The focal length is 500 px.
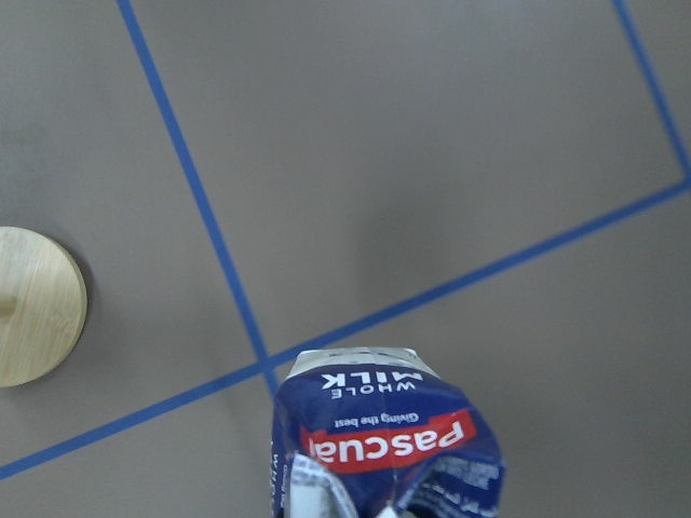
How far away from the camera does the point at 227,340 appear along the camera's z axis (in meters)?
0.416

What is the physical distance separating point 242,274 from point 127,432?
0.519 ft

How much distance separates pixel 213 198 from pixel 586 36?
1.164 ft

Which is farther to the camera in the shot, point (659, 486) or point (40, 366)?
point (659, 486)

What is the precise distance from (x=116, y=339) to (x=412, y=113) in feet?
1.026

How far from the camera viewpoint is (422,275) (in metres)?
0.425

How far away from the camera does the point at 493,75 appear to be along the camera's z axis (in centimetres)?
43.6

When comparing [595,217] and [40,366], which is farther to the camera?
[595,217]

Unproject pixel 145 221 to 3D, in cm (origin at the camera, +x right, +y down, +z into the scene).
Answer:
(-16.7, -3.4, 41.9)

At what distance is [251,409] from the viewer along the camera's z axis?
415 millimetres

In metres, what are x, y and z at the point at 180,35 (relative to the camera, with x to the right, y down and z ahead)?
(-0.141, -0.194, 0.428)

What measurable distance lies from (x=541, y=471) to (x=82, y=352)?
0.394 metres

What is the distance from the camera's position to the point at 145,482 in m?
0.409

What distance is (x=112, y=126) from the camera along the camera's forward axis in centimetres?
42.2

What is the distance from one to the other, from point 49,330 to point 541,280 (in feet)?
1.332

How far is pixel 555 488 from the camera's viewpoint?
42.0 centimetres

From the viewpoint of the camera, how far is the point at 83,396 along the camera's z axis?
41.0 cm

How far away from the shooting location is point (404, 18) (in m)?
0.435

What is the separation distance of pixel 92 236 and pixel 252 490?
0.248 meters

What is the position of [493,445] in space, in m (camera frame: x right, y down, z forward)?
(0.047, 0.058, 0.159)
